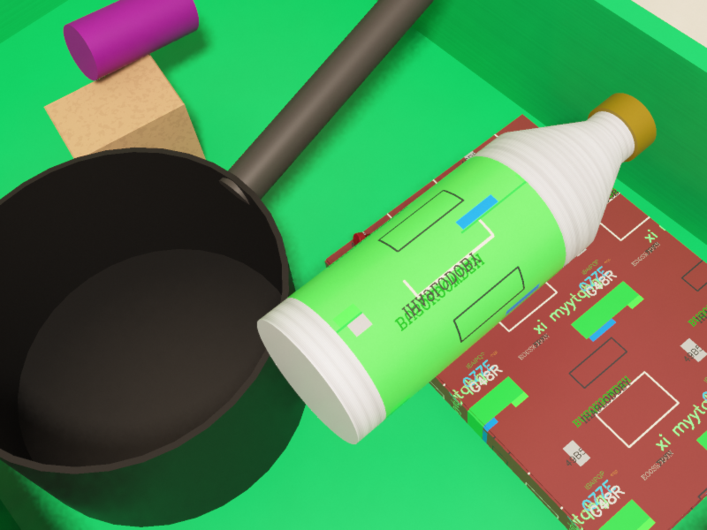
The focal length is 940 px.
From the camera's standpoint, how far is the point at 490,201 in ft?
1.27

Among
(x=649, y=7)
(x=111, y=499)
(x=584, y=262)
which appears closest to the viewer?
(x=111, y=499)

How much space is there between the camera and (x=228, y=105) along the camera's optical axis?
60.9 cm

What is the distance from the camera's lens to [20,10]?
652 mm

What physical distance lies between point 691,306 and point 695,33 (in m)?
0.21

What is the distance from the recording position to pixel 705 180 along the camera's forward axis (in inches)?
19.27

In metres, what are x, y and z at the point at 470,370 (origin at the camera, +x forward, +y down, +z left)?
(0.480, 0.054, -0.060)

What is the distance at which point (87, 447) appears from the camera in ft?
1.62

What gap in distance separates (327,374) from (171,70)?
34.3cm

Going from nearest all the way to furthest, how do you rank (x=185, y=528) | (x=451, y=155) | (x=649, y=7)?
(x=185, y=528) → (x=451, y=155) → (x=649, y=7)

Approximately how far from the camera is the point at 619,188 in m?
0.55

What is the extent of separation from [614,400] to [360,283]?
0.553 feet

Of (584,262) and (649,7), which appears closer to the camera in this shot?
(584,262)

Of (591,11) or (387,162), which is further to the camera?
(387,162)

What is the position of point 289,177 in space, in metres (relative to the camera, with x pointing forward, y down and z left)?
(0.576, -0.054, 0.039)

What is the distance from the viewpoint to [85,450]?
0.49 m

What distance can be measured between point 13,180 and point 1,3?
0.438 ft

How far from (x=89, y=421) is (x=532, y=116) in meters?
0.32

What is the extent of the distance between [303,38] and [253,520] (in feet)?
1.07

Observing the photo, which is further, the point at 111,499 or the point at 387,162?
the point at 387,162

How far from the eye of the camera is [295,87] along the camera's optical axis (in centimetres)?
61.2

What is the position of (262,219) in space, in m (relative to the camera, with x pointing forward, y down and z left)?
(0.458, -0.022, 0.044)

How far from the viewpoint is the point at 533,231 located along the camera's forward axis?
1.274ft
